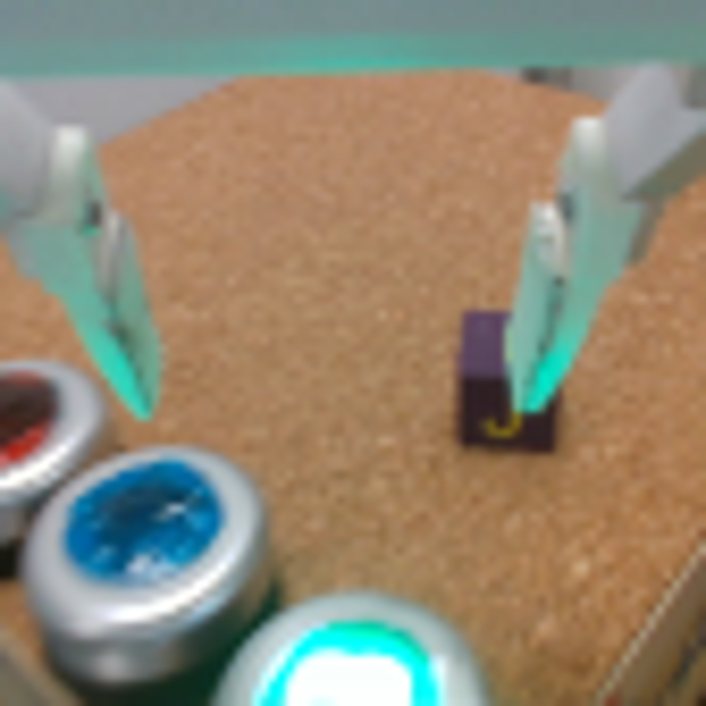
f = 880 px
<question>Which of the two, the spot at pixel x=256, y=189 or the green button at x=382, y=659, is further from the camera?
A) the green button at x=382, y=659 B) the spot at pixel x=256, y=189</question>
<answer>B)</answer>
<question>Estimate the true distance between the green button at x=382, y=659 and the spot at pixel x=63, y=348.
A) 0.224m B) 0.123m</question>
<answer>A)</answer>
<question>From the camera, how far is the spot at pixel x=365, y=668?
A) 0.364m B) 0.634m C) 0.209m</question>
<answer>C)</answer>
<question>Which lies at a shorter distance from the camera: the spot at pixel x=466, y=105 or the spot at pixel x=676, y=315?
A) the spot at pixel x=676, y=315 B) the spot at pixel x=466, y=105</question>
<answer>A)</answer>
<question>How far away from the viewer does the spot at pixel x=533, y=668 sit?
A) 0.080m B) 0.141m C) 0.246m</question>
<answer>C)</answer>
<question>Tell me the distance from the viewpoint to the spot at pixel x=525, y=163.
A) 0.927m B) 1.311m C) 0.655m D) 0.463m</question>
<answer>D)</answer>
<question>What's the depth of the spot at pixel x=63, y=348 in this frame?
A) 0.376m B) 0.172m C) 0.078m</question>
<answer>A)</answer>
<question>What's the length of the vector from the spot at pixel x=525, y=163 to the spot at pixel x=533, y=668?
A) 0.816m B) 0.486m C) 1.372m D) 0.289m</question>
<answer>D)</answer>
